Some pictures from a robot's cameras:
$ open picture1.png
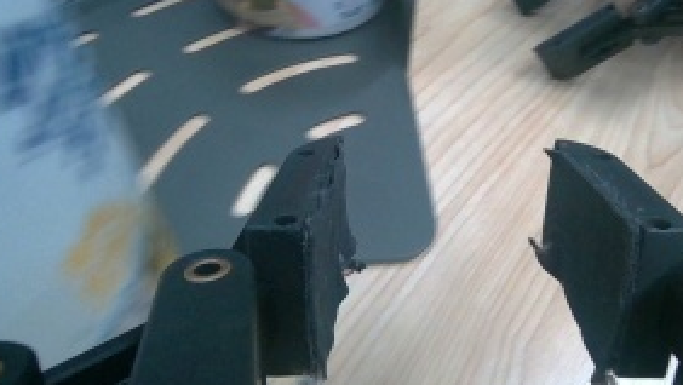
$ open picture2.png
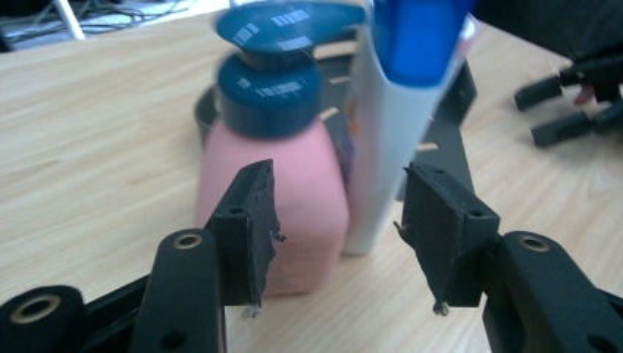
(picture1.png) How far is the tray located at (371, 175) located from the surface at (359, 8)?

94 mm

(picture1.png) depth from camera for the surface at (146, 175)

209 mm

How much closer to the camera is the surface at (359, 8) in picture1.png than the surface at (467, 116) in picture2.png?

69 mm

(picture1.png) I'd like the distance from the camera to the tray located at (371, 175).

207 mm

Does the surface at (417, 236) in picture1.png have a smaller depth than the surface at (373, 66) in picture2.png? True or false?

false

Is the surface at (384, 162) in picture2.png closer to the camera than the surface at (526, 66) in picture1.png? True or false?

true

